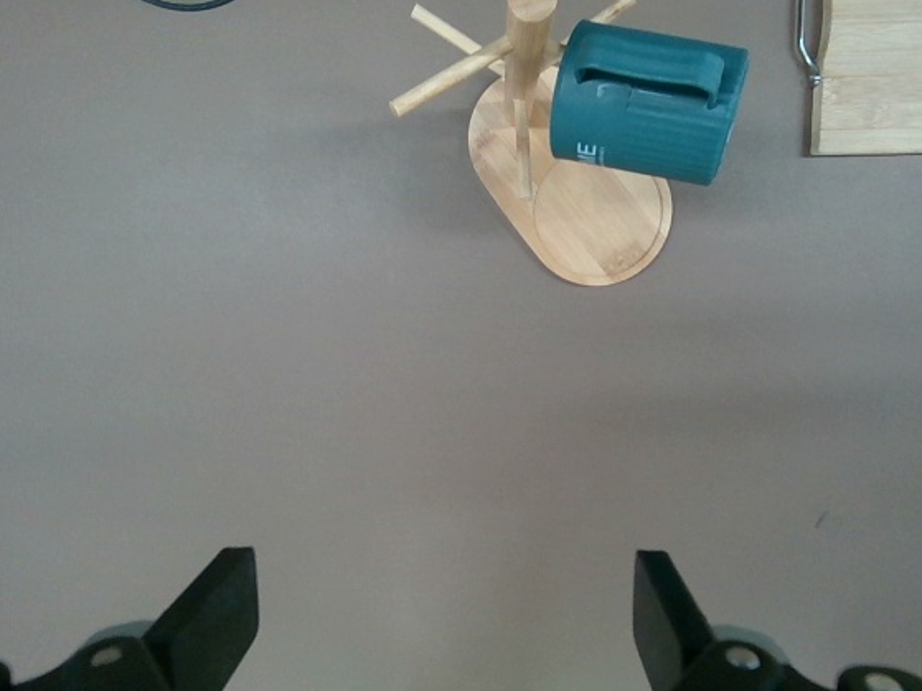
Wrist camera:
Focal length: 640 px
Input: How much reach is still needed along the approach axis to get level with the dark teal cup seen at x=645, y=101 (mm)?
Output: 188 millimeters
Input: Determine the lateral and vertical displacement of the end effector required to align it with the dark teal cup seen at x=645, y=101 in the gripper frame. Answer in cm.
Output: 9.5 centimeters to the right, 17.6 centimeters up
